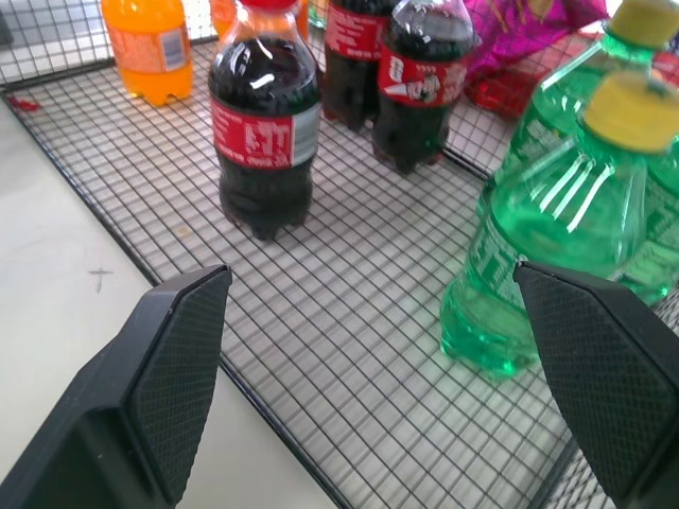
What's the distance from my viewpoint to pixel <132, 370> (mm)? 60 millimetres or so.
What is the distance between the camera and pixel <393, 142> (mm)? Somewhere near 324 millimetres.
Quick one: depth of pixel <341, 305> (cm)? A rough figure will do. Depth: 27 centimetres.
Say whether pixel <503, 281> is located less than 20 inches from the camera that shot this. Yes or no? yes
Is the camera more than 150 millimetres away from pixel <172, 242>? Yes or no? yes
